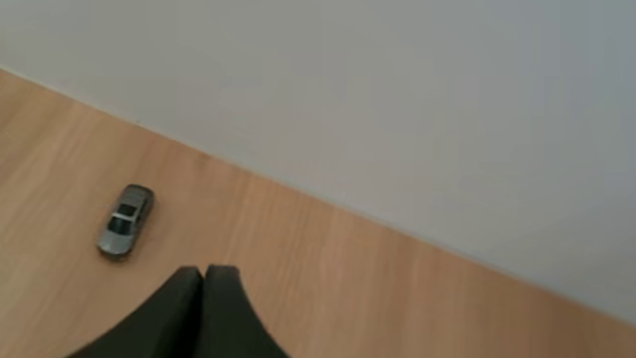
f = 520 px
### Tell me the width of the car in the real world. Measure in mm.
26 mm

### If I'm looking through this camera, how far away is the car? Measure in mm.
404 mm

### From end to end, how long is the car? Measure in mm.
63 mm

